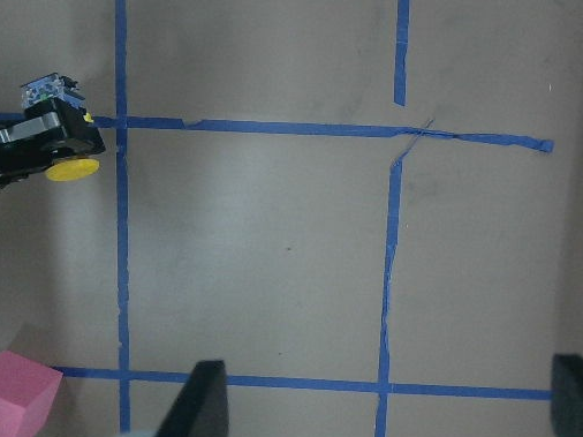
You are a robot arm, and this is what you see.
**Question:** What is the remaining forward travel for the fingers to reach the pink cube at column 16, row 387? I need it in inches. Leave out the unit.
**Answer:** 11

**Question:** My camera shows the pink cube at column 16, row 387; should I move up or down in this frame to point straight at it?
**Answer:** down

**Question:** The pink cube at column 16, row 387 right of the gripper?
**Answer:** No

